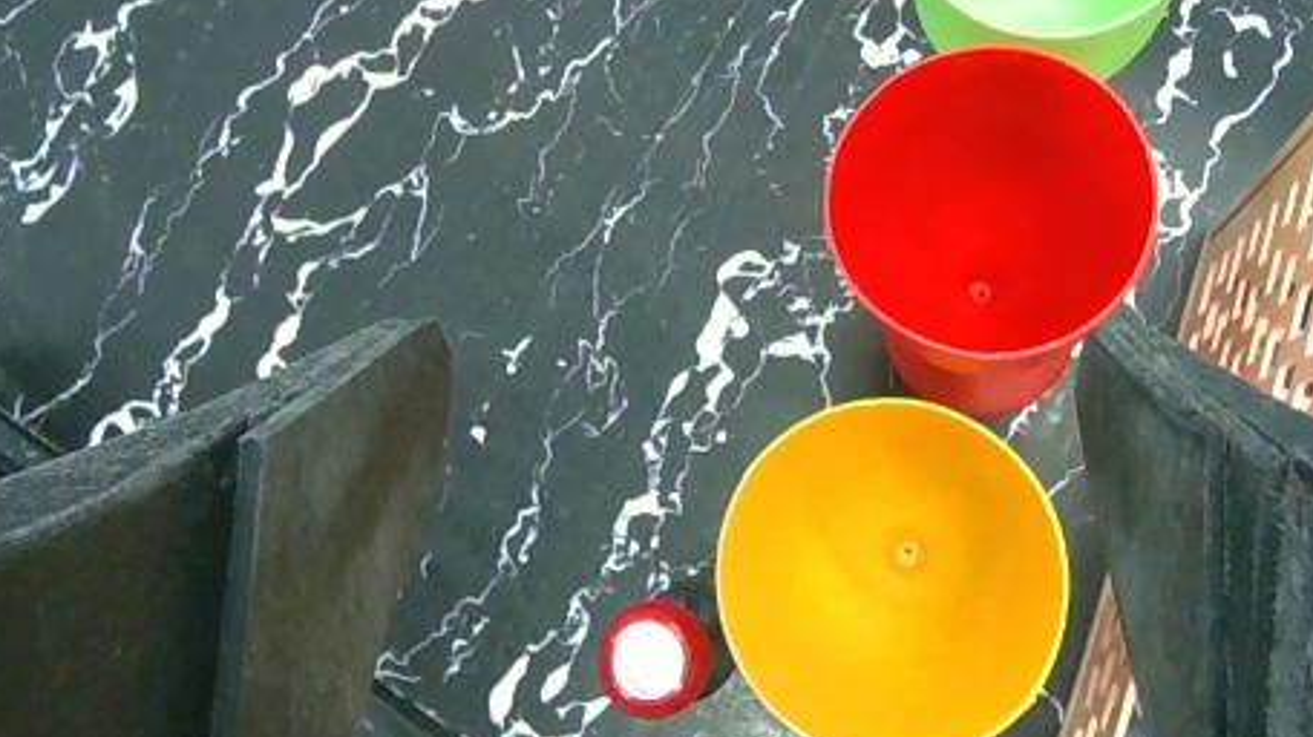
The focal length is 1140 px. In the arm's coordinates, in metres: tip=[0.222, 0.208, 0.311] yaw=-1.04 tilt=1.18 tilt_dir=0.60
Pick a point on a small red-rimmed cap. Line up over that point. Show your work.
Small red-rimmed cap: at (655, 657)
Spot straight below the gripper: (860, 452)
Offset right in the image ~ -0.069 m
Offset up in the image ~ -0.057 m
Image right, in the arm's axes = (cos(yaw), sin(yaw)) = (cos(-1.04), sin(-1.04)) = (0.506, -0.862)
Image up, in the arm's axes = (-sin(yaw), cos(yaw)) = (0.862, 0.506)
Move = offset right * image right + offset up * image up = -0.069 * (0.506, -0.862) + (-0.057) * (0.862, 0.506) = (-0.084, 0.031) m
Target = tip + move = (0.222, 0.208) + (-0.084, 0.031) = (0.138, 0.239) m
Distance to move = sqrt((-0.084)**2 + 0.031**2) = 0.090 m
Lined up already (within 0.02 m)? 0.090 >= 0.02, so no
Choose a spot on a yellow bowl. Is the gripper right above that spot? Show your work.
Yellow bowl: at (891, 557)
Spot straight below the gripper: (860, 452)
Offset right in the image ~ 0.003 m
Offset up in the image ~ -0.027 m
Image right, in the arm's axes = (cos(yaw), sin(yaw)) = (cos(-1.04), sin(-1.04)) = (0.506, -0.862)
Image up, in the arm's axes = (-sin(yaw), cos(yaw)) = (0.862, 0.506)
Move = offset right * image right + offset up * image up = 0.003 * (0.506, -0.862) + (-0.027) * (0.862, 0.506) = (-0.022, -0.016) m
Target = tip + move = (0.222, 0.208) + (-0.022, -0.016) = (0.200, 0.192) m
Distance to move = sqrt((-0.022)**2 + (-0.016)**2) = 0.027 m
Lined up (within 0.02 m)? 0.027 >= 0.02, so no
